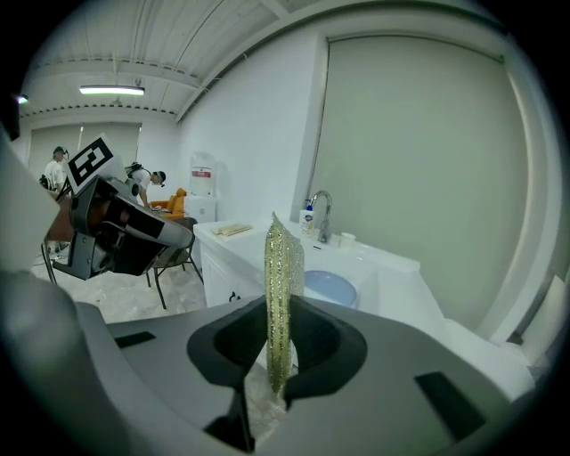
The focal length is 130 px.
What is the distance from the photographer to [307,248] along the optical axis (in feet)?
2.261

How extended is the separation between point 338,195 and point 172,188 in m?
3.606

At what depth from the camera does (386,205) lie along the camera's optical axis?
2.116ft

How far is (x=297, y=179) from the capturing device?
80.0 cm

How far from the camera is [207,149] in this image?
145.8cm

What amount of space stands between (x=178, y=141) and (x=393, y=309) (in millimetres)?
4171

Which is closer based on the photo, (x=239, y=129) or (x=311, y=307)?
(x=311, y=307)

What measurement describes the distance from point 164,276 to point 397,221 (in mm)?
2064

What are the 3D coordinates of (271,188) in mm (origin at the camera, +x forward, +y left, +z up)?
(919, 82, 286)

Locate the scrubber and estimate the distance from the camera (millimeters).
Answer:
(282, 258), 94 millimeters

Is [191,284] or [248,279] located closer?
[248,279]

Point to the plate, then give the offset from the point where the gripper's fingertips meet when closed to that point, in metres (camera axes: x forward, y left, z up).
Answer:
(331, 287), offset (0.421, -0.214, -0.194)

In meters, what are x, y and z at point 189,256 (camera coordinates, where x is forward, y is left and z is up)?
(1.034, 0.823, -0.245)

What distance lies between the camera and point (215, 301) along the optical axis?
0.673 metres

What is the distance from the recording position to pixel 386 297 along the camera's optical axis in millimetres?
330

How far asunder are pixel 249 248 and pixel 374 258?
62.4 cm

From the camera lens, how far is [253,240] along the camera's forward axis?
2.267ft

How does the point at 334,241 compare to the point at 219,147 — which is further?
the point at 219,147

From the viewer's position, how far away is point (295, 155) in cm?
77.2
